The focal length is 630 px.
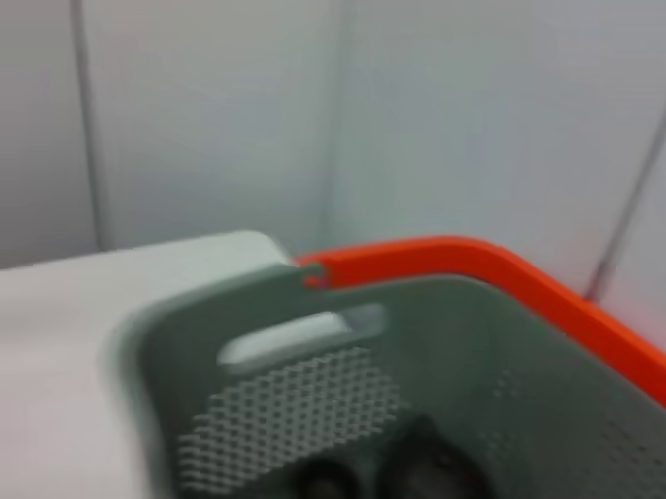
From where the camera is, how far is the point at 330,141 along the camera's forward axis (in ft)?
2.49

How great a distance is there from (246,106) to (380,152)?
0.18 meters

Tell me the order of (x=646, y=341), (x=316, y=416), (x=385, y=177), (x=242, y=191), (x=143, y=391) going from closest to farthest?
(x=143, y=391)
(x=646, y=341)
(x=316, y=416)
(x=385, y=177)
(x=242, y=191)

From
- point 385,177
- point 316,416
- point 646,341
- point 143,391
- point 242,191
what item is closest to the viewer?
point 143,391

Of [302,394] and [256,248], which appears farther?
[256,248]

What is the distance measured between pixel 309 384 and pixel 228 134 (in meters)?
0.40

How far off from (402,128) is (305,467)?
1.033ft

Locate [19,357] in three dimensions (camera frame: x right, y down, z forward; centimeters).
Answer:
(-26.2, 8.5, 52.2)

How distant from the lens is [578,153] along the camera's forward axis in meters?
0.39

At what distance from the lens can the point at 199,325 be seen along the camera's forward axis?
12.58 inches

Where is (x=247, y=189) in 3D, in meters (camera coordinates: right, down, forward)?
(-0.112, -0.078, 0.764)

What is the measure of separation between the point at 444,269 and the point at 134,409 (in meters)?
0.22

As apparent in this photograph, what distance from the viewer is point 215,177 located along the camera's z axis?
2.426 feet

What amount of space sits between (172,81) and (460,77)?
0.31 metres

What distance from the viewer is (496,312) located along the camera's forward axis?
1.324ft

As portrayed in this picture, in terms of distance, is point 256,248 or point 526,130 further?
point 256,248

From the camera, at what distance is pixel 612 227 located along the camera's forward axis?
0.37 metres

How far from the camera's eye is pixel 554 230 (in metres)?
0.42

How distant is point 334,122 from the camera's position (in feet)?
2.35

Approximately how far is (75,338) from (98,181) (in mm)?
210

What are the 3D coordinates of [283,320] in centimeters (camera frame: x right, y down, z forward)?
(-3.1, 3.8, 35.4)

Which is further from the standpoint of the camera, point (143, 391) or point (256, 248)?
point (256, 248)

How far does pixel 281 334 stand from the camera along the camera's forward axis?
58.6cm
